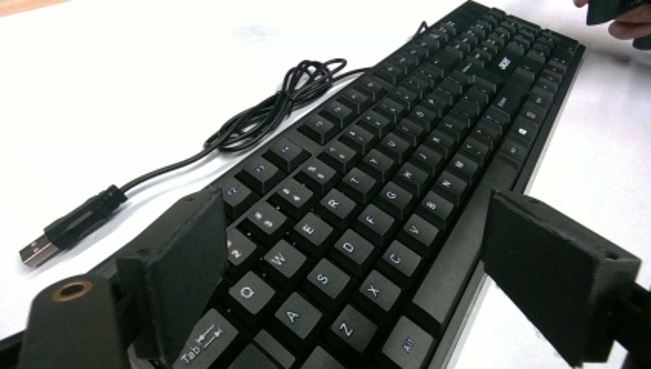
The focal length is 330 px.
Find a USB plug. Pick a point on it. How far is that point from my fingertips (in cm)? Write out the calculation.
Where the fingertips would meet: at (353, 206), depth ~ 11.4 cm
USB plug: at (71, 226), depth ~ 15.0 cm
Forward = object depth - fingertip depth = 15.0 - 11.4 = 3.6 cm
Right of the fingertips ~ -12.5 cm
Down from the fingertips ~ 1.2 cm
Straight-line distance = sqrt(forward**2 + right**2 + down**2) = sqrt(3.6**2 + (-12.5)**2 + 1.2**2) = 13.1 cm
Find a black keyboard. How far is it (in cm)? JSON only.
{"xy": [355, 199], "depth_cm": 16.8}
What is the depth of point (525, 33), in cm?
32.6
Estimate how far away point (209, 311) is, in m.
0.123
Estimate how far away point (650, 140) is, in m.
0.260
